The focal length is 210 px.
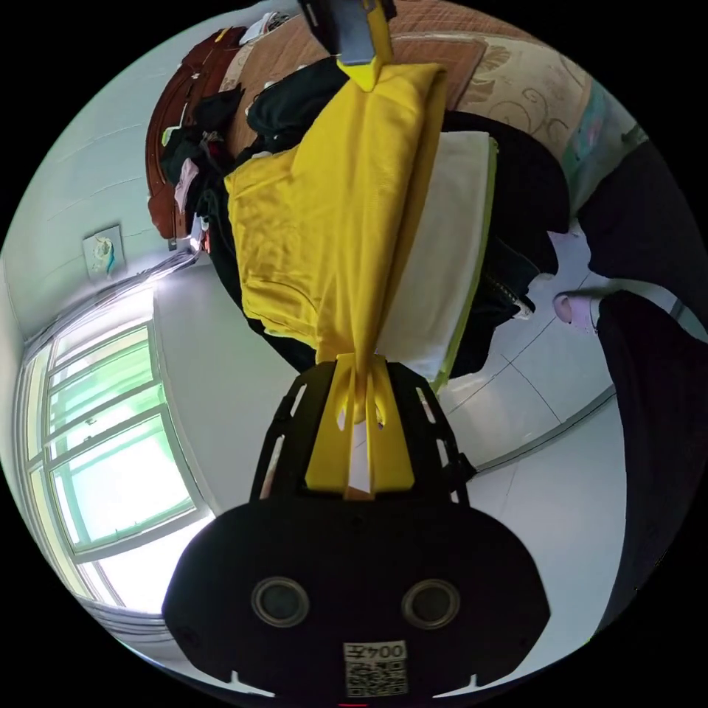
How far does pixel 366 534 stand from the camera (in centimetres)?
4.3

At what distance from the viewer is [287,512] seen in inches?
1.87

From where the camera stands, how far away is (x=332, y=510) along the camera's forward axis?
49 millimetres

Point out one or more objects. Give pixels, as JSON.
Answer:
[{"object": "window", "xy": [110, 442]}, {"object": "yellow garment", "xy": [332, 221]}]

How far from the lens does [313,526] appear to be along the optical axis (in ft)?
0.147

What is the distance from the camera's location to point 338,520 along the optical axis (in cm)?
4.7
